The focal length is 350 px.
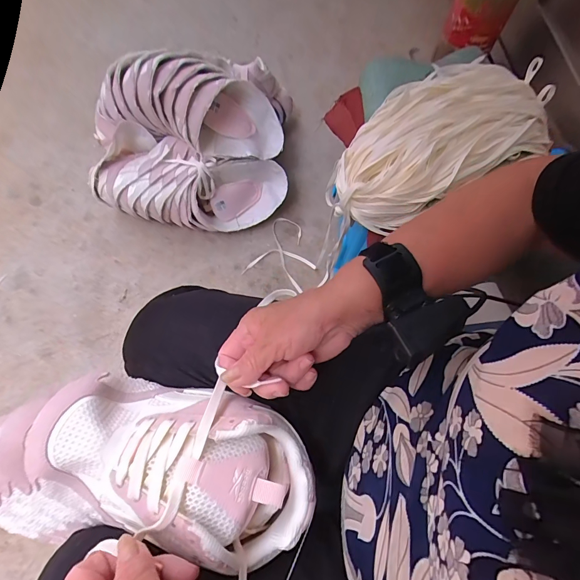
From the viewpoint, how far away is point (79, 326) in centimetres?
76.6

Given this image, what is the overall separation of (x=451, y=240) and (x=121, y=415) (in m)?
0.30

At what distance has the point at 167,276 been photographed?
82.1cm

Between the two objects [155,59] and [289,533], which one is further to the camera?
[155,59]

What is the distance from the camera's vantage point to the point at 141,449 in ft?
0.86

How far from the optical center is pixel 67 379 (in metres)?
0.74

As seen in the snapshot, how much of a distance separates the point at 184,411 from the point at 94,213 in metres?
0.75

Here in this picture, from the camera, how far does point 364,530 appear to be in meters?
0.27

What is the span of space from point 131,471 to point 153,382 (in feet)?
0.29

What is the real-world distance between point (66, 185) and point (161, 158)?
1.060 ft

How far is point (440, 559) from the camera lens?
0.20 m

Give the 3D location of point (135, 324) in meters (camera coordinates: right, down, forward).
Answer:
(-0.155, 0.034, 0.350)

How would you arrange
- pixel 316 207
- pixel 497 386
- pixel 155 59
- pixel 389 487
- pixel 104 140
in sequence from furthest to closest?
1. pixel 316 207
2. pixel 104 140
3. pixel 155 59
4. pixel 389 487
5. pixel 497 386

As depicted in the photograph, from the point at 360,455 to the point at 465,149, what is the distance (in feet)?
1.49

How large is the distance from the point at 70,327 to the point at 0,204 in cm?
38.9

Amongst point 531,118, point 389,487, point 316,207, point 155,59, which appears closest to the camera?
point 389,487

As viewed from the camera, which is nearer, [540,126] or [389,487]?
[389,487]

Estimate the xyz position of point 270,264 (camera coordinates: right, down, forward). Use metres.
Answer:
(-0.047, -0.062, 0.833)

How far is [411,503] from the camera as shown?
243 mm

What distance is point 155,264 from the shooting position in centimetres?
82.3

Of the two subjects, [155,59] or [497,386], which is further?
[155,59]

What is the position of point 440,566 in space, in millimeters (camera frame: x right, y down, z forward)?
(87, 160, 201)

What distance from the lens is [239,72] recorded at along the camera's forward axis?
764mm
